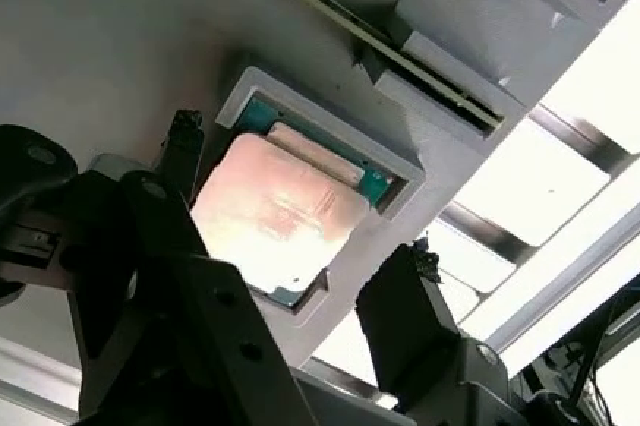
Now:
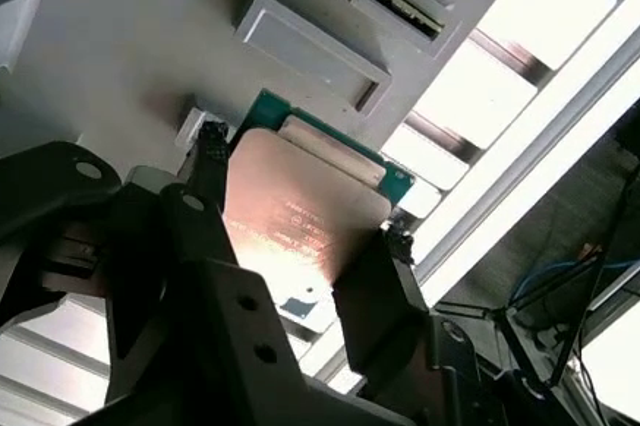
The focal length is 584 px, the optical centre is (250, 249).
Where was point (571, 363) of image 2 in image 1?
[586, 386]
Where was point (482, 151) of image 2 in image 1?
[533, 249]
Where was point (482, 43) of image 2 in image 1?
[540, 118]
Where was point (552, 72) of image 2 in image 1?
[631, 156]
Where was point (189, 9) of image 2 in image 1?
[156, 81]
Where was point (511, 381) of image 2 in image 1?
on the gripper
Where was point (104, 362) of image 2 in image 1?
out of view
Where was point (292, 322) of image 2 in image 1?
out of view
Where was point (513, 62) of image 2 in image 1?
[577, 139]
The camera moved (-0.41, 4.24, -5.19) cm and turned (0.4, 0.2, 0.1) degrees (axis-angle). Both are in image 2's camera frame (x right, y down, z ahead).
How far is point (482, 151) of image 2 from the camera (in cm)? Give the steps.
Match in image 1: (533, 249)
Lens distortion: small
Without the rotation = (533, 249) rotated by (-0.4, -0.2, -0.1) degrees = (530, 253)
Parallax in y = 253 - 151 = 102 px
Pixels from centre = 253 - 249 = 4 px
Depth = (focal length * move down - pixels from centre * move ahead) / parallax = (584 * 4.24 - 4 * (-5.19)) / 102 = (2476.16 - (-20.76)) / 102 = 2496.92 / 102 = 24.5 cm
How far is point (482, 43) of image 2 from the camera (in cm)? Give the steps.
Match in image 1: (540, 118)
Lens distortion: small
Without the rotation = (540, 118) rotated by (-0.4, -0.2, -0.1) degrees = (537, 122)
Parallax in y = 122 - 43 = 79 px
Pixels from centre = 122 - 249 = -127 px
Depth = (focal length * move down - pixels from centre * move ahead) / parallax = (584 * 4.24 - (-127) * (-5.19)) / 79 = (2476.16 - 659.13) / 79 = 1817.03 / 79 = 23.0 cm
